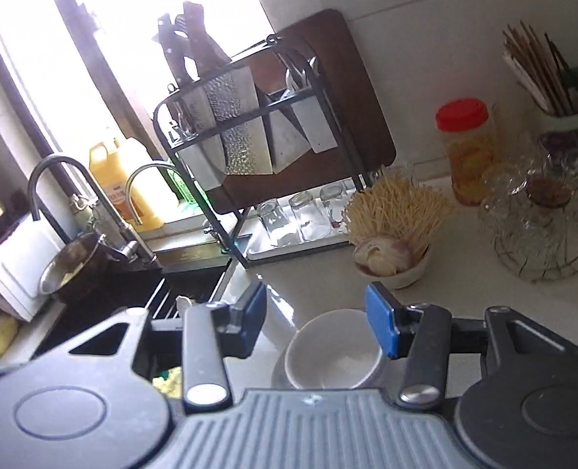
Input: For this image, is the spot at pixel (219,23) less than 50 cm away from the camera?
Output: no
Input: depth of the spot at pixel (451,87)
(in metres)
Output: Its depth is about 0.560 m.
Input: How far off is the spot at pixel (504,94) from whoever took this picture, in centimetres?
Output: Roughly 52.7 cm.
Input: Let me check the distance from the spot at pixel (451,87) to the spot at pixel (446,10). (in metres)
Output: Around 0.143 m.
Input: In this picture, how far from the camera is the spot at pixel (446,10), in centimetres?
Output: It's about 47.4 cm away.
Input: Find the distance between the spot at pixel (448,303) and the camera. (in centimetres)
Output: Its depth is about 47.0 cm.
